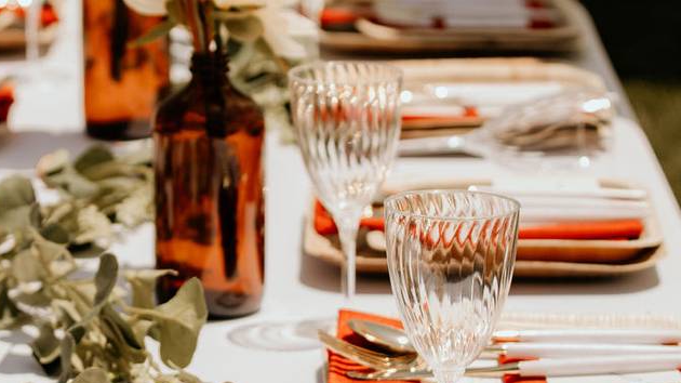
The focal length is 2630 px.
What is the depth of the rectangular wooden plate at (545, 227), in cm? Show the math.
Edges: (389, 192), (649, 200)
Physical span across the view ≈ 19.0 cm
Span in pixels = √((649 - 389)² + (200 - 192)²) = 260 px
Distance = focal length · physical span / span in pixels = 2630 · 19.0 / 260 = 192.2 cm
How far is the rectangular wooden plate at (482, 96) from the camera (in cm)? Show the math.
Edges: (402, 98), (607, 90)
Physical span across the view ≈ 19.0 cm
Span in pixels = √((607 - 402)² + (98 - 90)²) = 205 px
Distance = focal length · physical span / span in pixels = 2630 · 19.0 / 205 = 243.8 cm
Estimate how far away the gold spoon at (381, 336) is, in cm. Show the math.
Edges: (348, 325), (414, 347)
Physical span across the view ≈ 4.5 cm
Span in pixels = √((414 - 348)² + (347 - 325)²) = 70 px
Distance = focal length · physical span / span in pixels = 2630 · 4.5 / 70 = 169.1 cm
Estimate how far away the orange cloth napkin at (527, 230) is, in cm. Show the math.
Edges: (313, 218), (640, 235)
Physical span across the view ≈ 24.2 cm
Span in pixels = √((640 - 313)² + (235 - 218)²) = 327 px
Distance = focal length · physical span / span in pixels = 2630 · 24.2 / 327 = 194.6 cm
